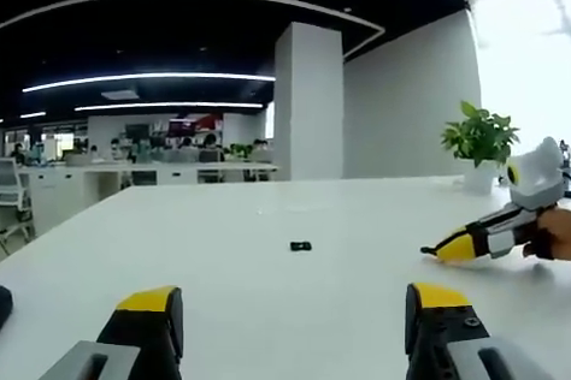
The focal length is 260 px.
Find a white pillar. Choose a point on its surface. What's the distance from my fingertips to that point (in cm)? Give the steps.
Where the fingertips would meet: at (280, 269), depth: about 12.4 cm
White pillar: at (307, 52), depth: about 294.0 cm
Forward = object depth - fingertip depth = 294.0 - 12.4 = 281.6 cm
Right of the fingertips: about 28.6 cm
Down from the fingertips: about -154.3 cm
Straight-line distance = sqrt(forward^2 + right^2 + down^2) = sqrt(281.6^2 + 28.6^2 + (-154.3)^2) = 322.4 cm
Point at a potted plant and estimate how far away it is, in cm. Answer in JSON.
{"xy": [482, 138], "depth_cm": 78.5}
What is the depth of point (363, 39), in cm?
330.8
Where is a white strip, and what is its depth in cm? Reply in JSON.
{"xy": [166, 73], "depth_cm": 412.6}
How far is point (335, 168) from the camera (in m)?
3.208
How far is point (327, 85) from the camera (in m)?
3.066
